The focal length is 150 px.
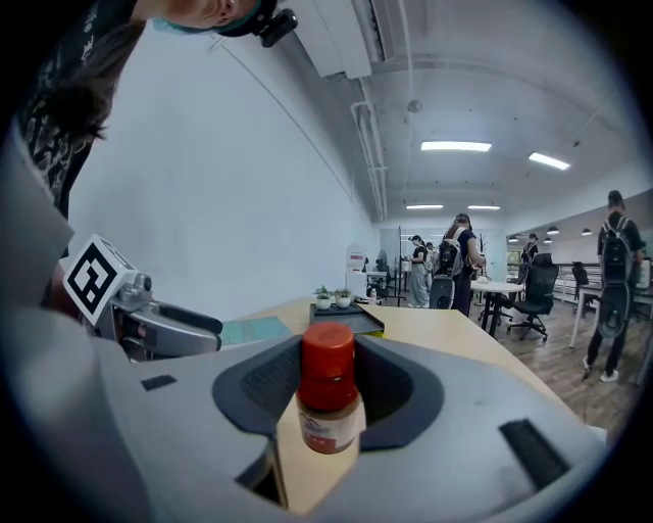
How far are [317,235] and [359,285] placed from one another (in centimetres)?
130.0

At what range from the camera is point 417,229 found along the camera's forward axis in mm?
4888

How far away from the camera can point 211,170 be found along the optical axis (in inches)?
20.47

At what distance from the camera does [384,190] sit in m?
3.628

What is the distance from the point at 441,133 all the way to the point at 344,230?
10.003ft

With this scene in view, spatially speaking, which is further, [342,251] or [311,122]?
[342,251]

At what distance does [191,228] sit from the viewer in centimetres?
46.8

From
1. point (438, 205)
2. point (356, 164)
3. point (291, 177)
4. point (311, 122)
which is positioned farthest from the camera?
point (438, 205)

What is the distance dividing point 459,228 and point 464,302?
86.0 cm

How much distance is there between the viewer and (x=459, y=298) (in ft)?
4.458

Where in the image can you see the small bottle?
(330, 406)

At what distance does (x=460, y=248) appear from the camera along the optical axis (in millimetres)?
1362

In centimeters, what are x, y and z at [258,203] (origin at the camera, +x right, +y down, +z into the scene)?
(-37.6, -30.9, 79.7)

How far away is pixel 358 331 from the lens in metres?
0.428

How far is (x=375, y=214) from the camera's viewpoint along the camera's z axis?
531.2cm

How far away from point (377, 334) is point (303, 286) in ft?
2.881

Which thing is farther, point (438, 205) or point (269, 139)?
point (438, 205)

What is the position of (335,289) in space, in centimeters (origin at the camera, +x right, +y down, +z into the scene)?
(12.4, 40.0, 196.5)
